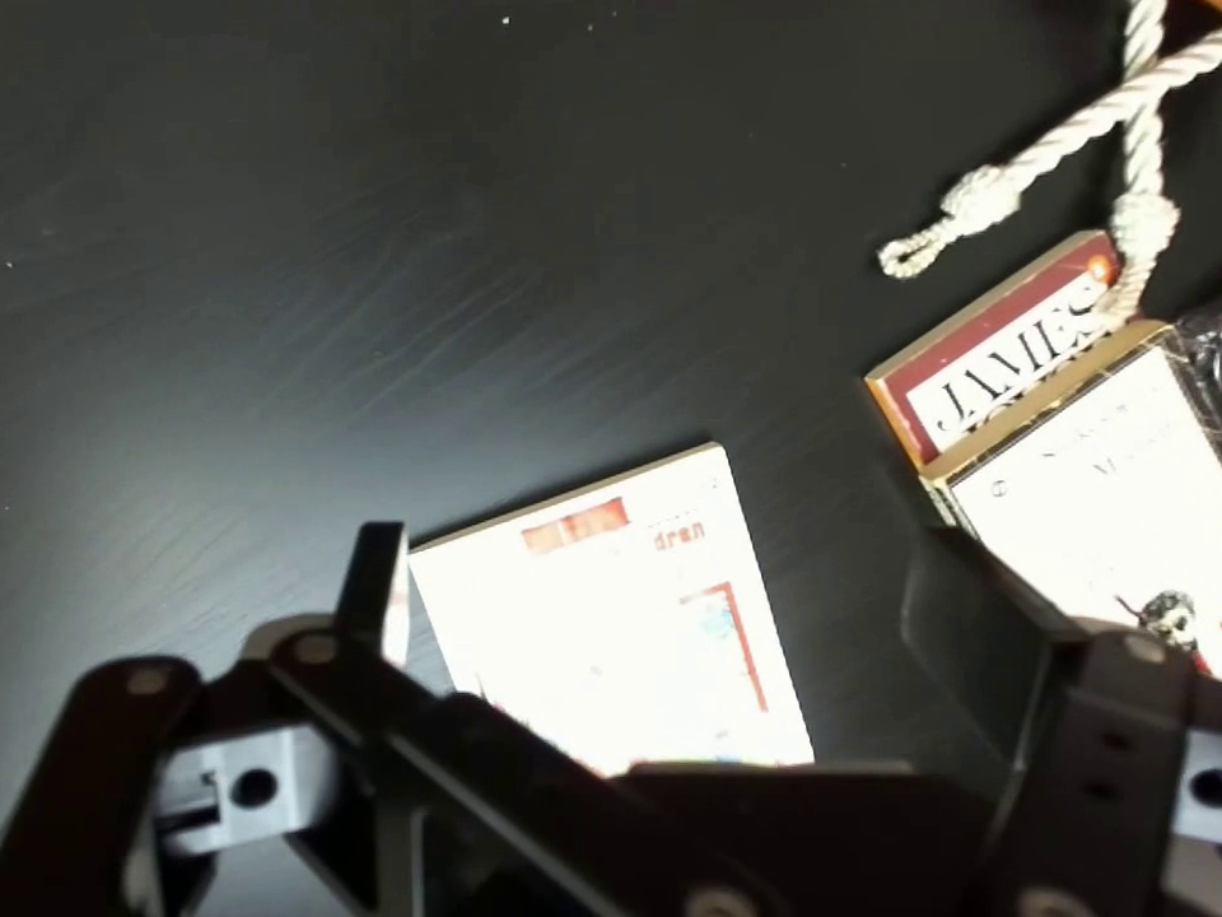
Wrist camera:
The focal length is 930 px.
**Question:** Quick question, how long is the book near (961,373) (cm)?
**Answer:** 10.9cm.

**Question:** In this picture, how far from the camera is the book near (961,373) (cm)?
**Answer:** The book near (961,373) sits about 37.6cm away.

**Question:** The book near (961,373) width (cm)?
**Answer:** roughly 4.2cm

